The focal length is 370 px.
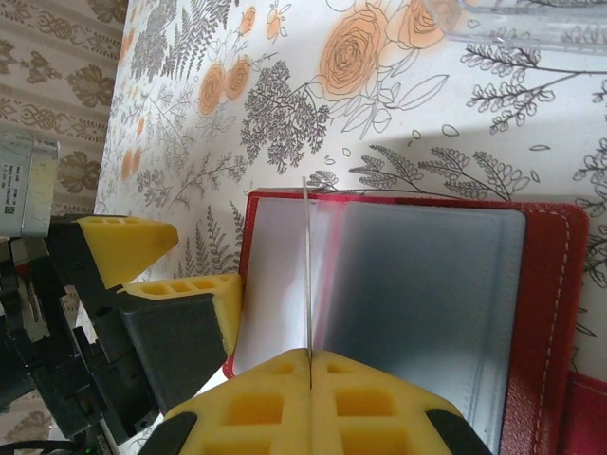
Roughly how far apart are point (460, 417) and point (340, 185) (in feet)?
0.367

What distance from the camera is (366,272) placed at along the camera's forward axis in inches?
5.31

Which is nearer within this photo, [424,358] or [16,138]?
[424,358]

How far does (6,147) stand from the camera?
0.140m

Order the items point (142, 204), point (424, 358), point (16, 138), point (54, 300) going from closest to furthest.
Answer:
point (424, 358) → point (16, 138) → point (54, 300) → point (142, 204)

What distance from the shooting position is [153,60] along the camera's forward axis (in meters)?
0.409

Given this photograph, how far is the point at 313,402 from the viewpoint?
0.066 metres

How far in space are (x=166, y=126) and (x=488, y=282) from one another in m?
0.322

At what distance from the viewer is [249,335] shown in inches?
7.27

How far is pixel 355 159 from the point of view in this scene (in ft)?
0.512

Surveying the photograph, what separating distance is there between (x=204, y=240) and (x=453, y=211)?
18.4 centimetres

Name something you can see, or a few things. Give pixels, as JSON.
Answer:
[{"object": "clear plastic tray", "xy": [512, 19]}]

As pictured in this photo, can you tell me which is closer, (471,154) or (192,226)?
(471,154)

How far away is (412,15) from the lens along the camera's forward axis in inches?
5.62

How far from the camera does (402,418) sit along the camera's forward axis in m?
0.061

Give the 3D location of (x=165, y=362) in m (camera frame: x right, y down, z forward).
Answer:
(-0.058, 0.056, 0.153)

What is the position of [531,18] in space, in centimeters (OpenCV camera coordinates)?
(6.7, -6.2, 10.8)
